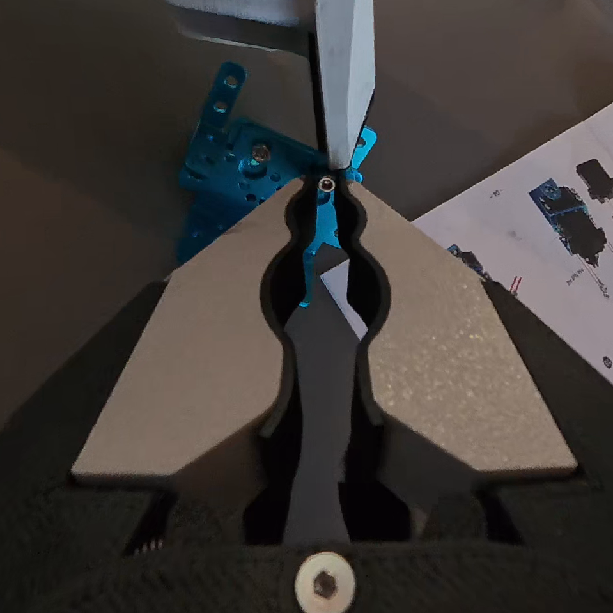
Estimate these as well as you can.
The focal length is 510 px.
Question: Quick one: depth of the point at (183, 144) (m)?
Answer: Roughly 0.171m from the viewpoint.

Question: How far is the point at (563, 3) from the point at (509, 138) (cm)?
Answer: approx 16.4cm

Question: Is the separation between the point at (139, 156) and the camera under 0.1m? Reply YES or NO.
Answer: NO.

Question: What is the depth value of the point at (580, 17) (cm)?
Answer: 32.2cm.

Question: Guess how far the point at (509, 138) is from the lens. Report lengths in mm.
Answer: Its depth is about 244mm.

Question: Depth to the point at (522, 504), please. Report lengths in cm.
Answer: Roughly 6.4cm from the viewpoint.

